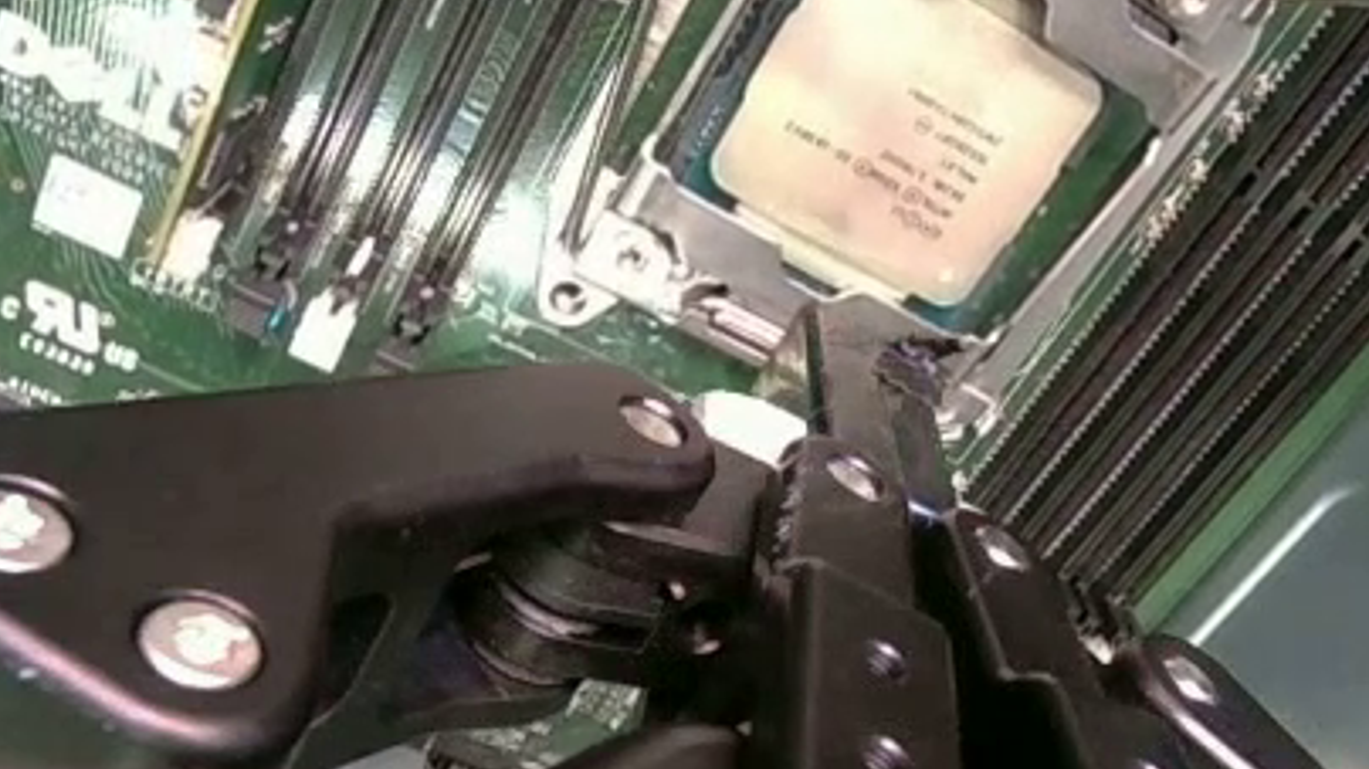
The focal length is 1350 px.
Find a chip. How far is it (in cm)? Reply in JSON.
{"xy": [906, 127], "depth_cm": 18.1}
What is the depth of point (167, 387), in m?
0.208
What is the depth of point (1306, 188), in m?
0.194
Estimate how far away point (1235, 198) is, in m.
0.194
